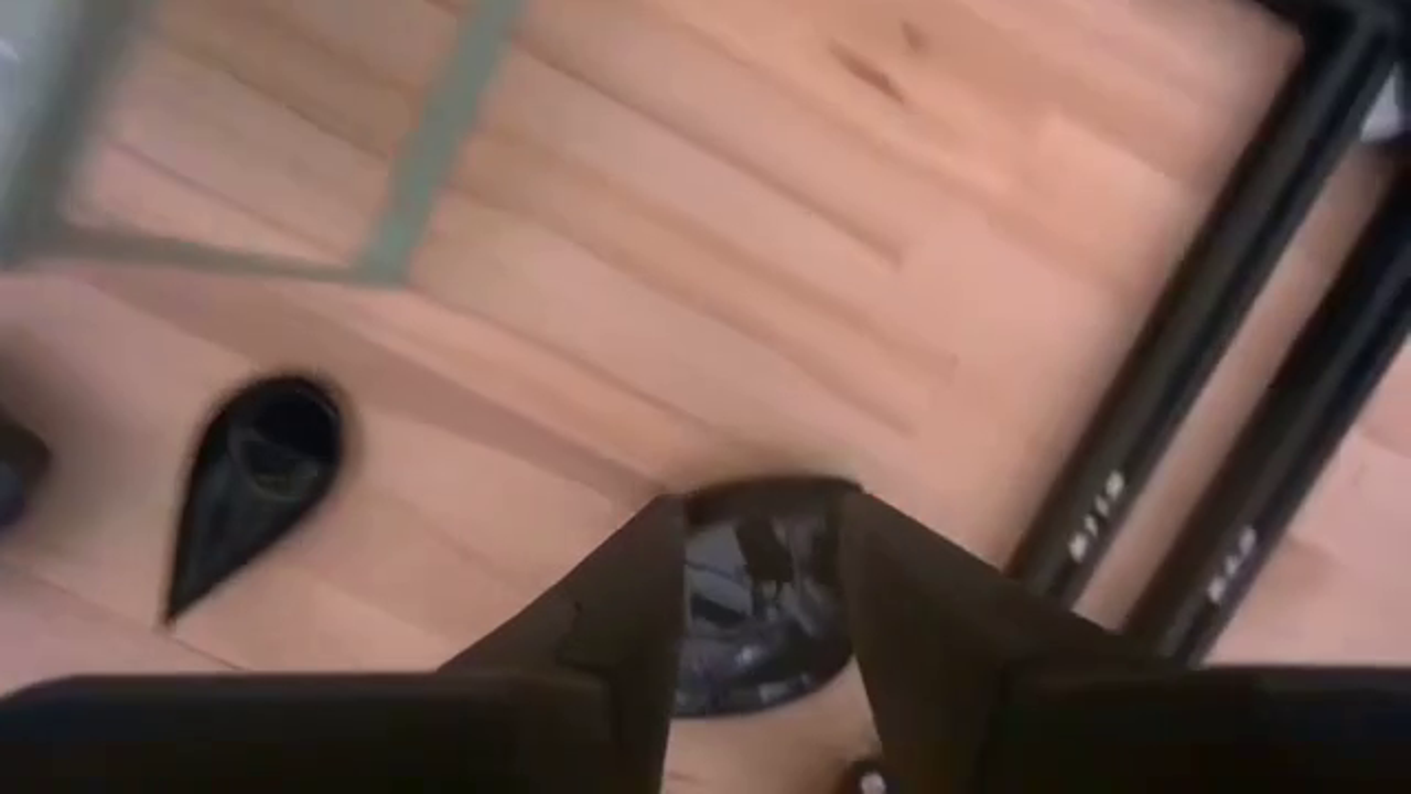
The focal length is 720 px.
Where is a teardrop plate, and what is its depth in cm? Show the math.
Position in the image: (252, 486)
Edge pixels: (197, 446), (278, 539)
Span in the image = √((278 - 197)² + (539 - 446)²) = 123 px
Actual span ≈ 4.4 cm
Distance = focal length × actual span / span in the image = 720 × 4.4 / 123 = 25.8 cm
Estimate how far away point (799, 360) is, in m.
0.258
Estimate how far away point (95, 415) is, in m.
0.258
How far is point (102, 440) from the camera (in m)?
0.259
